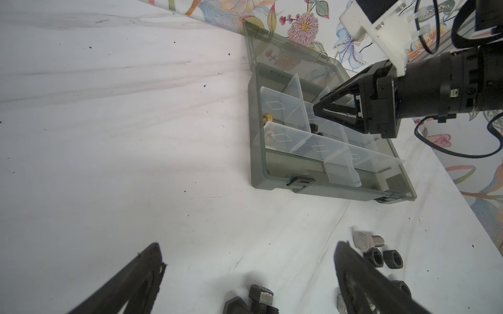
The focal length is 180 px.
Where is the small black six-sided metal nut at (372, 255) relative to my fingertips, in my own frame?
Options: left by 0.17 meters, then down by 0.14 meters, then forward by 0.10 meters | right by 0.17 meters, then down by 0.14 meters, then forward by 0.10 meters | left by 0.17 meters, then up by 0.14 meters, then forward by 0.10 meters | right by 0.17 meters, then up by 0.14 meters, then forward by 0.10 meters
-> right by 0.17 meters, then down by 0.14 meters, then forward by 0.10 meters
